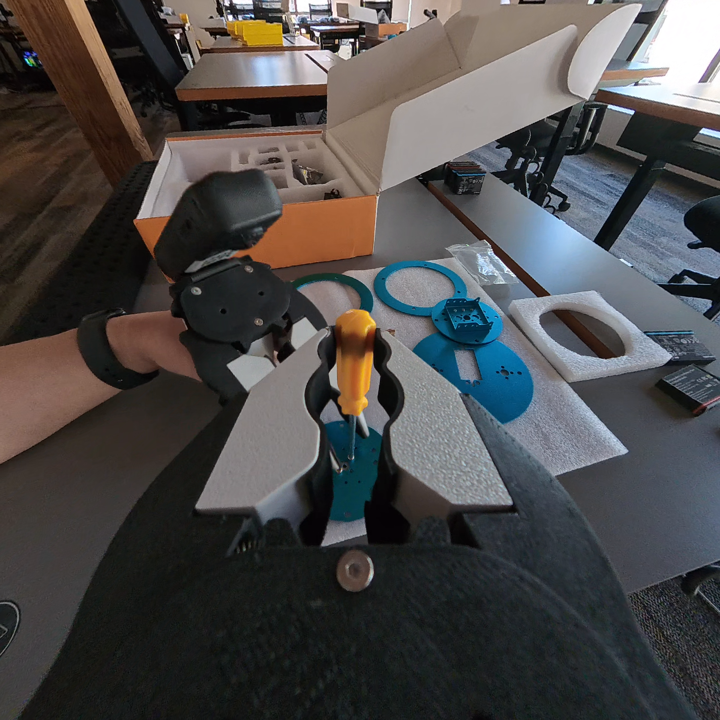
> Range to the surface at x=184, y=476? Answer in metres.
Around 0.070 metres.
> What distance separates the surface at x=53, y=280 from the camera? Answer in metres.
Around 0.370 metres.
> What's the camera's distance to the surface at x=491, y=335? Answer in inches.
Around 13.2 inches.
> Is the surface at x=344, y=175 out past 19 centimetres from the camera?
Yes.
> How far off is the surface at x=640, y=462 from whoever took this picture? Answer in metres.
Around 0.248 metres.
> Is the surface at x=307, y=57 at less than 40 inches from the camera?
No.
